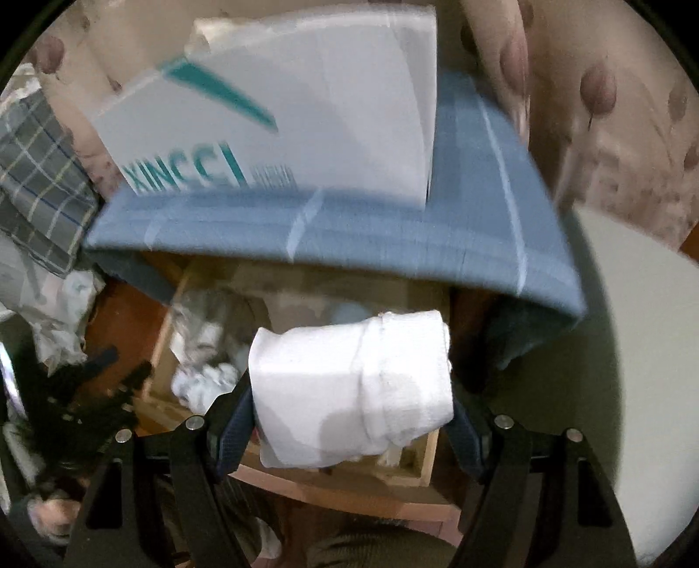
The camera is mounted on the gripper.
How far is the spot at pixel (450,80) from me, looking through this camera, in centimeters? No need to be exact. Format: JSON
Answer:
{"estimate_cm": 29}
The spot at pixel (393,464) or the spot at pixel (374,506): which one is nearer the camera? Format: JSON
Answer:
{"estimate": "spot at pixel (374,506)"}
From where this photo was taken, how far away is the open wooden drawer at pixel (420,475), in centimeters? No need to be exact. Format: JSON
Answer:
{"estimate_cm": 21}
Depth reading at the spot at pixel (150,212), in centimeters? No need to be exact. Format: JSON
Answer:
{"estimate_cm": 18}
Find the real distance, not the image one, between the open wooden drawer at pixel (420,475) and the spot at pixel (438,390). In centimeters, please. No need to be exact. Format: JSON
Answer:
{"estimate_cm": 19}
